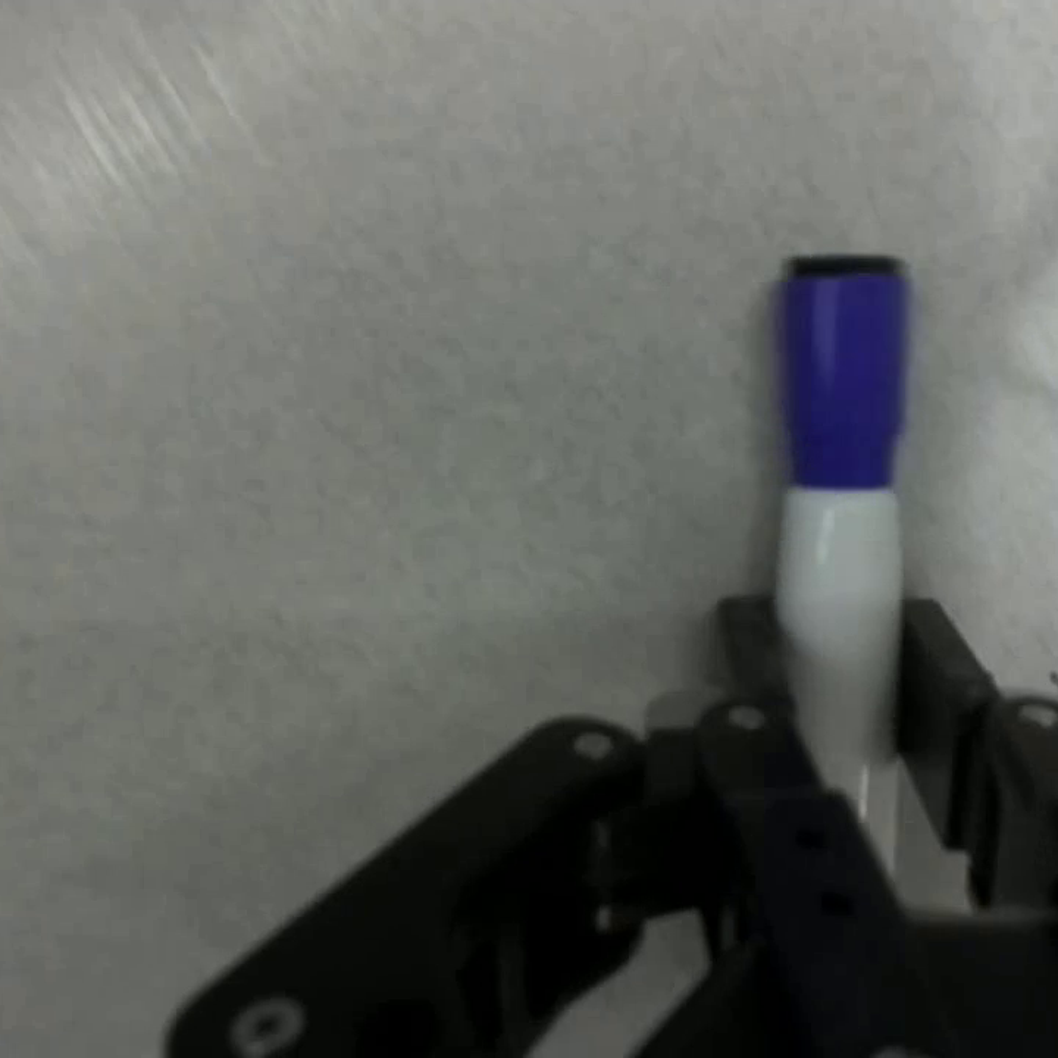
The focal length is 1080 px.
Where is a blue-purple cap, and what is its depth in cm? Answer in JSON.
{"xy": [841, 291], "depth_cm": 14.6}
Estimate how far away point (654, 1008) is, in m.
0.19
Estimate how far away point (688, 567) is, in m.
0.17
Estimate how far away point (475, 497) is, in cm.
17.1
